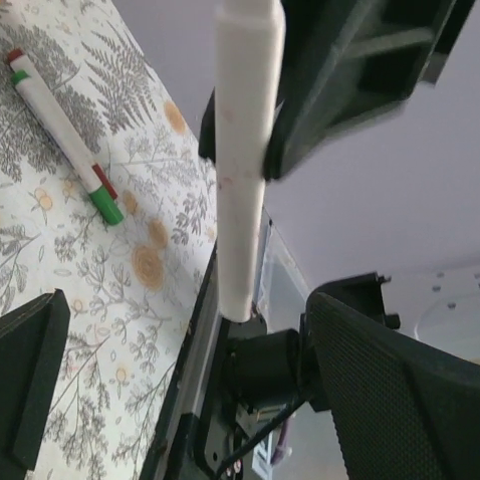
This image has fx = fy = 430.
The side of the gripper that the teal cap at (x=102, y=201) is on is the left.
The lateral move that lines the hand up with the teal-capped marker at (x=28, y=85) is 4 in left.
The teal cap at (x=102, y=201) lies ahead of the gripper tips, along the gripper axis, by 6 in.
